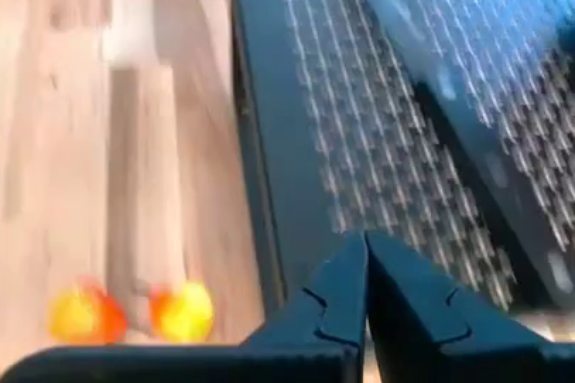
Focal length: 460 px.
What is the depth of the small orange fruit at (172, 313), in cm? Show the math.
Physical size ≈ 3.3 cm
Edge pixels: (150, 313), (214, 313)
Size in pixels = 214 - 150 = 64 px
Depth = focal length · physical size / size in pixels = 460 · 3.3 / 64 = 23.7 cm
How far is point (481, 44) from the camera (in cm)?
21.1
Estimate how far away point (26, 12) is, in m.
0.345
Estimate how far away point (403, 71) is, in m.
0.194
